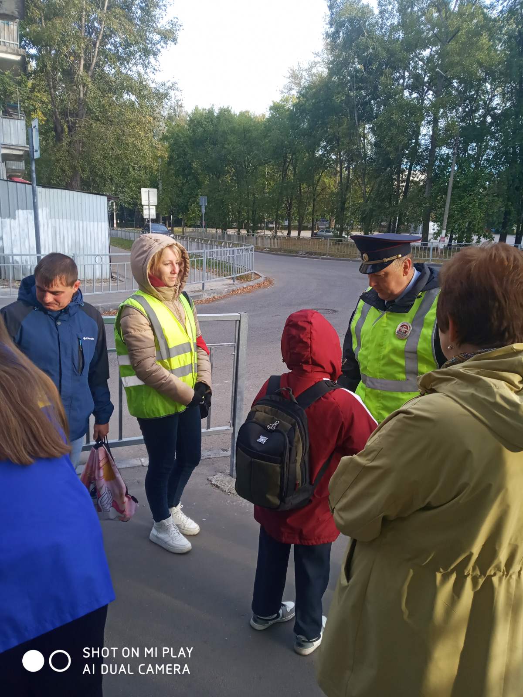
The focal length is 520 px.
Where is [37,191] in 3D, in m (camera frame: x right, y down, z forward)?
(-6.90, -4.84, 16.02)

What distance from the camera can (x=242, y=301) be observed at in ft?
49.7

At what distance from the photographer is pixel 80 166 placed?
26.7 meters

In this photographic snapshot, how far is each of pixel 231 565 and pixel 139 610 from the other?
0.61 meters

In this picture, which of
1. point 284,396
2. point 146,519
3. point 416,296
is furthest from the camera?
point 146,519

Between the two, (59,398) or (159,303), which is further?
(159,303)

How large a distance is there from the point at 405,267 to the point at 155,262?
1.39 m

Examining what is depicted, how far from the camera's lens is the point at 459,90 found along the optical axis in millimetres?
30188

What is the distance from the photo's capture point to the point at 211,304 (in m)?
14.4

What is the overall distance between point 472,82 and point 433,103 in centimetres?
271

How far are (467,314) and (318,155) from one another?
4239cm

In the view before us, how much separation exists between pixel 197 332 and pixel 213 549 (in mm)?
1382

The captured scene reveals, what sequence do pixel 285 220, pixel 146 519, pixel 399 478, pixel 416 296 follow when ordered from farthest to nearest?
pixel 285 220 > pixel 146 519 > pixel 416 296 > pixel 399 478

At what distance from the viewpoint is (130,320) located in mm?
2902

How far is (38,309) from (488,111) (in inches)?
1332

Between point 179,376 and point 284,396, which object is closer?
point 284,396

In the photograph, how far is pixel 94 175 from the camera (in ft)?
90.6

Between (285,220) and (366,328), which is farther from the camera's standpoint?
(285,220)

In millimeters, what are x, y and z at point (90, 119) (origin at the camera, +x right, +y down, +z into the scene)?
(-8595, -11507, 26141)

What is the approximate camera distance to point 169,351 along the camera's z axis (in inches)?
119

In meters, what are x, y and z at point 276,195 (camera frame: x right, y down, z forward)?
(1.40, -13.82, 46.94)

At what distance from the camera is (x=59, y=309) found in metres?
2.85

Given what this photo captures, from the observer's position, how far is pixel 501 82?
96.7 ft
